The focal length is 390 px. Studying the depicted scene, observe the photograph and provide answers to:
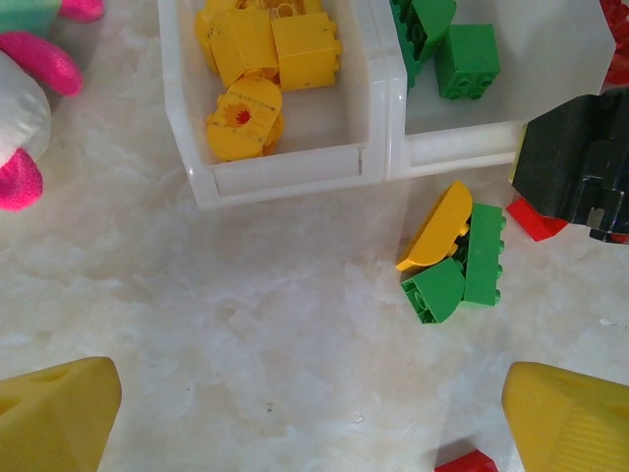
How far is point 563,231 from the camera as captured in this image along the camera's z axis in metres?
0.274

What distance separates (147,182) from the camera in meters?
0.279

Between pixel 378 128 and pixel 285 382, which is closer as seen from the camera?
pixel 378 128

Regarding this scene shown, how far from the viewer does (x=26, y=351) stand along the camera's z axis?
0.825 feet

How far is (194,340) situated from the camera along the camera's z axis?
254 mm

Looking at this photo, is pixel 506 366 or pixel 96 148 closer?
pixel 506 366

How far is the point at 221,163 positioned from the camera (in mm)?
251

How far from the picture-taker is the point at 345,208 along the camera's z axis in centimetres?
27.6

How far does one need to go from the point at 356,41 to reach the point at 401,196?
0.108m

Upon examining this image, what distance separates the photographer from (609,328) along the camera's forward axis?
0.850 feet

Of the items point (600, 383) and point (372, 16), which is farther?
point (372, 16)

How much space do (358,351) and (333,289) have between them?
44mm

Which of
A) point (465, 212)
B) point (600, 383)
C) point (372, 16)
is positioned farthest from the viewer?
point (465, 212)

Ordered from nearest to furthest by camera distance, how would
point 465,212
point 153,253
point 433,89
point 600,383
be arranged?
point 600,383 → point 465,212 → point 153,253 → point 433,89

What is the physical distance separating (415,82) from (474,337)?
19.2cm

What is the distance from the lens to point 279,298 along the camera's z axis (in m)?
0.261

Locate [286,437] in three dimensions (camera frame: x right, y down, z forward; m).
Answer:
(-0.014, 0.124, 0.242)

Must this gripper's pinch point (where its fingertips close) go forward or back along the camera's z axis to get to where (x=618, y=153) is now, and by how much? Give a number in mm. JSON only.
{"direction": "forward", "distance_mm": 64}

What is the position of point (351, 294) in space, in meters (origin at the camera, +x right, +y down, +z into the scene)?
(0.029, 0.037, 0.262)

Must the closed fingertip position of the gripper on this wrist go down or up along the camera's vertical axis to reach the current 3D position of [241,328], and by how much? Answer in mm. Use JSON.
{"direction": "down", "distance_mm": 25}

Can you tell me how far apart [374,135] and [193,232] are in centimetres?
13.9

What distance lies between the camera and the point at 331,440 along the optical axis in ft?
0.793

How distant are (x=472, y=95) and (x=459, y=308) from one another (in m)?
0.156

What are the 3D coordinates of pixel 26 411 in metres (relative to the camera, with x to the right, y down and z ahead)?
(-0.049, 0.030, 0.066)

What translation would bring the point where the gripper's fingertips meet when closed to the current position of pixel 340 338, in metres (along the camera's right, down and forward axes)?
(0.021, 0.031, 0.162)

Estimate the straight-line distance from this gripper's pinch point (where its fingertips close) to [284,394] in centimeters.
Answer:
16.8

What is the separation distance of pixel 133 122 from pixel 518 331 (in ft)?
1.027
